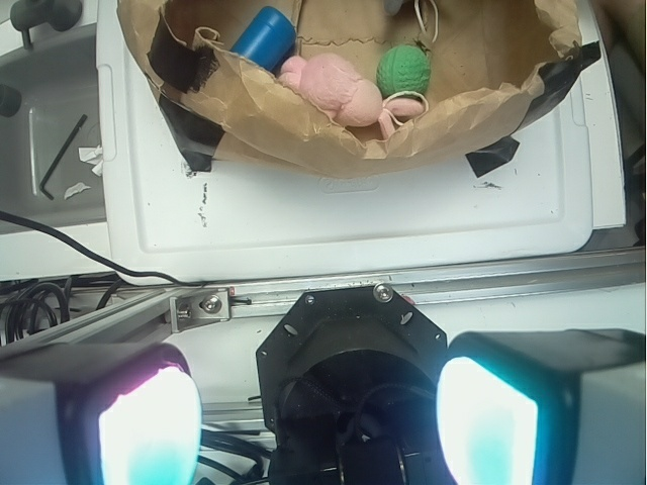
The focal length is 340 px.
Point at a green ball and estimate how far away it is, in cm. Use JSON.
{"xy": [402, 68], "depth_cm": 24.9}
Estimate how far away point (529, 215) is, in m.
0.28
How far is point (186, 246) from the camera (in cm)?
31.1
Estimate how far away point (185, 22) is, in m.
0.29
